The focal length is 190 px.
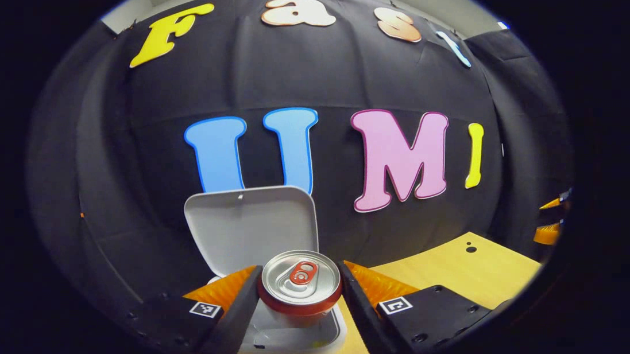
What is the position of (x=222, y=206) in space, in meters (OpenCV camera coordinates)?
(-0.125, 0.047, 0.226)

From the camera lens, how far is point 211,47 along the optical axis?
1.093ft

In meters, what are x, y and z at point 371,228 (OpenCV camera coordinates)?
(0.180, 0.181, 0.537)

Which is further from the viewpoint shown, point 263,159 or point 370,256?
point 370,256

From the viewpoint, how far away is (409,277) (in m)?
0.524

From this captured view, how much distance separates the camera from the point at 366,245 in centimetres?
56.6

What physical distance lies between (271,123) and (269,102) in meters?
0.062

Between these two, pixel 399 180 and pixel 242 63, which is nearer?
pixel 242 63

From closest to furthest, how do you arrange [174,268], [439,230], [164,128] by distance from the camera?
[164,128] → [174,268] → [439,230]

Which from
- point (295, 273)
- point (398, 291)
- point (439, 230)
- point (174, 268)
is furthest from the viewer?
point (439, 230)

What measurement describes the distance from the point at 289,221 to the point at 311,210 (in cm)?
3.6

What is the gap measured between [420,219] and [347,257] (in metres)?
0.296

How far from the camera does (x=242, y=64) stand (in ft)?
1.202

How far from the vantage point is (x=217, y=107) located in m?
0.378

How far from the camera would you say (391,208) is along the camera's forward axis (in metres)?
0.522

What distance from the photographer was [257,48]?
0.363m

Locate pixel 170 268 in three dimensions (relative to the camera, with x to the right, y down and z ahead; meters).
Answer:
(-0.504, 0.383, 0.422)

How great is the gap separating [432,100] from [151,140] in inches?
34.36

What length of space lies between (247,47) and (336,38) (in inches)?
10.13

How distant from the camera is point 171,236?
1.368 feet

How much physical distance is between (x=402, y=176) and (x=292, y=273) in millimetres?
472

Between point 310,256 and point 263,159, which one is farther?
point 263,159

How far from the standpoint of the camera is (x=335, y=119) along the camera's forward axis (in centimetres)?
43.4
